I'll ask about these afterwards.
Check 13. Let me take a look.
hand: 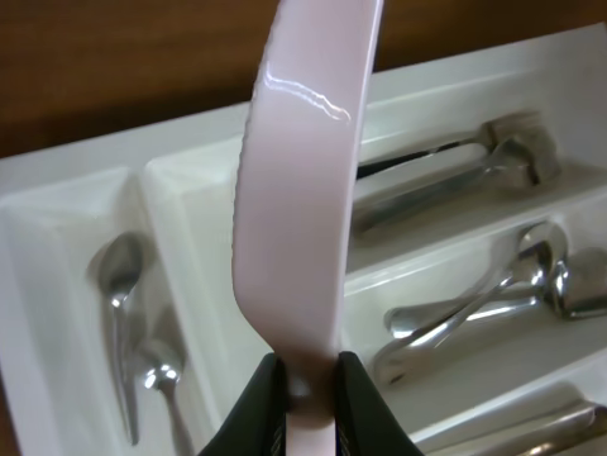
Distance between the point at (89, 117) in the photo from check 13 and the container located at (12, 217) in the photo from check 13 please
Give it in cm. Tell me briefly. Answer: About 8.7 cm.
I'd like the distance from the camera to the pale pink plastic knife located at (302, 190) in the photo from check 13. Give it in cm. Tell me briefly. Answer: Looks like 7.4 cm.
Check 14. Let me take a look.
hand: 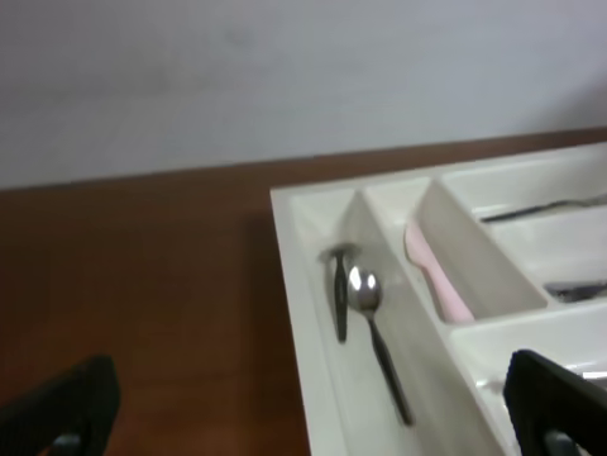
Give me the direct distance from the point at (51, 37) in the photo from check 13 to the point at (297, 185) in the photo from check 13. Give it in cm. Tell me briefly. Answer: They're about 29.9 cm apart.
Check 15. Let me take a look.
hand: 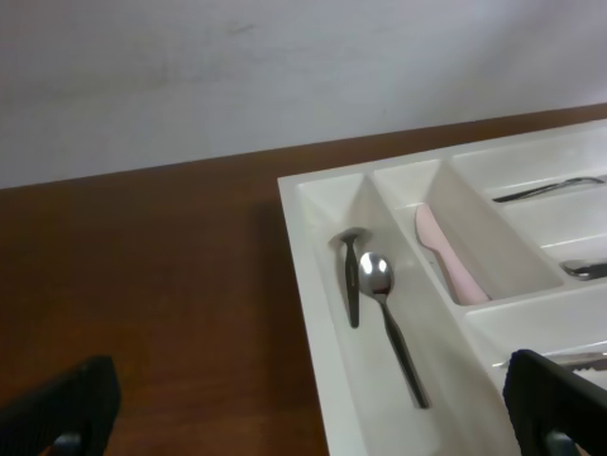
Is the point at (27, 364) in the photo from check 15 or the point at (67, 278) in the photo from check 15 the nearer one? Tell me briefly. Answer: The point at (27, 364) in the photo from check 15 is closest.
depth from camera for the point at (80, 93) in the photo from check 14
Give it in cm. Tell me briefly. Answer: Roughly 56.8 cm.
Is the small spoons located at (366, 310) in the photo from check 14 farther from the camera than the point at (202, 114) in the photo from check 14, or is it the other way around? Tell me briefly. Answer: I'd go with the point at (202, 114) in the photo from check 14.
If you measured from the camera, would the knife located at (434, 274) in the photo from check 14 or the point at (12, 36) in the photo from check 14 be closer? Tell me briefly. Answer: The knife located at (434, 274) in the photo from check 14, it seems.
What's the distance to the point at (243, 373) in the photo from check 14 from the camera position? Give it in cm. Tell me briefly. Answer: The depth is 30.4 cm.
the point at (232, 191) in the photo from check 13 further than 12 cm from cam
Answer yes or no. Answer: Yes.
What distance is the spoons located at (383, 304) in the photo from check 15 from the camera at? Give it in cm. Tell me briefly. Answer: The depth is 32.5 cm.
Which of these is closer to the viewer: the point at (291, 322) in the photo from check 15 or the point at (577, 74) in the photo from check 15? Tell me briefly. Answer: I'd say the point at (291, 322) in the photo from check 15.
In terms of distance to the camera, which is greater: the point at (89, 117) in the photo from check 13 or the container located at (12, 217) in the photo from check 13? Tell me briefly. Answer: My answer is the point at (89, 117) in the photo from check 13.
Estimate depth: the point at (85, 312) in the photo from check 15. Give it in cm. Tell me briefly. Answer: Around 37.5 cm.
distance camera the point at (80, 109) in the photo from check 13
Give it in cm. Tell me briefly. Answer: 28.1 cm, roughly.
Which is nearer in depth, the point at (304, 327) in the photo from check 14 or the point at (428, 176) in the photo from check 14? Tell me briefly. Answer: That would be the point at (304, 327) in the photo from check 14.
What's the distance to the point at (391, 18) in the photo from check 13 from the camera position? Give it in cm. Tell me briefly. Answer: 32.5 cm, roughly.
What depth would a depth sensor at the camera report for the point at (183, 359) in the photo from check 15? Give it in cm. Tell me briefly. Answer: 31.5 cm from the camera.
